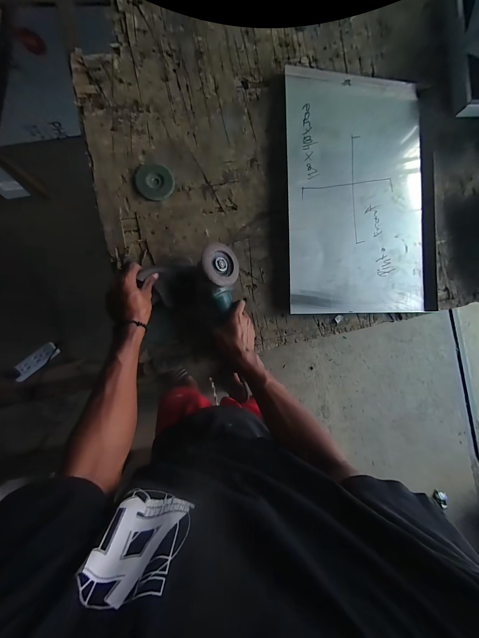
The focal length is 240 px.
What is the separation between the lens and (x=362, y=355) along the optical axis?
1.48 meters

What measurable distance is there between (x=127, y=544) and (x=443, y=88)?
120.5 cm

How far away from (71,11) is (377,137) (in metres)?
0.79

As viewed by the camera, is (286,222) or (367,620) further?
(286,222)

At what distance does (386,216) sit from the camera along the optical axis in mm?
642

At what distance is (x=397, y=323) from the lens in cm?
150.6

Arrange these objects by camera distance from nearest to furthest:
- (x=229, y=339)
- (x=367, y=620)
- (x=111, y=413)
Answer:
(x=367, y=620), (x=111, y=413), (x=229, y=339)

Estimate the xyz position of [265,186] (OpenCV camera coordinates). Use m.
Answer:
(0.068, -0.340, 0.604)

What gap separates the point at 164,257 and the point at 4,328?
48.20 inches

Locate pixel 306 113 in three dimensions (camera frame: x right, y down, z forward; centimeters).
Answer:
(17.6, -53.7, 61.5)

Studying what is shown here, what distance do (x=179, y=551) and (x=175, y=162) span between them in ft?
2.30

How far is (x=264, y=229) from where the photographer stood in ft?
1.98

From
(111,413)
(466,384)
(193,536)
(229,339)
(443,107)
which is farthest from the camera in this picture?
(466,384)

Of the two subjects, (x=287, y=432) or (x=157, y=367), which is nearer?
(x=287, y=432)

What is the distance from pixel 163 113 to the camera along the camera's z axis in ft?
1.88

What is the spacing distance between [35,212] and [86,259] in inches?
12.49

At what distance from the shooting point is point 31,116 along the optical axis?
3.025 feet

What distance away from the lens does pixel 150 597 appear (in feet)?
0.55

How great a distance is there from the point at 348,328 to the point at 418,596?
0.52 meters

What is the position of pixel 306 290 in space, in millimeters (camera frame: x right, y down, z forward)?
(171, -74, 600)

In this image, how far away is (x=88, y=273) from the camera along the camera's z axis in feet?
4.71

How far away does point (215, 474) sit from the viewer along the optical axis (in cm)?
31.2
